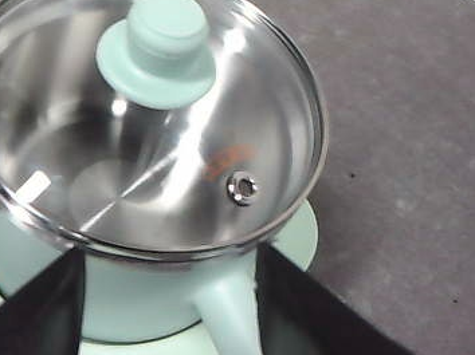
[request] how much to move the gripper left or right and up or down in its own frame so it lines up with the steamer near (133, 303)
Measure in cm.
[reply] 1.5 to the left / 8.2 down
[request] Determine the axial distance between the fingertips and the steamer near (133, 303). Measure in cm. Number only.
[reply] 9.2
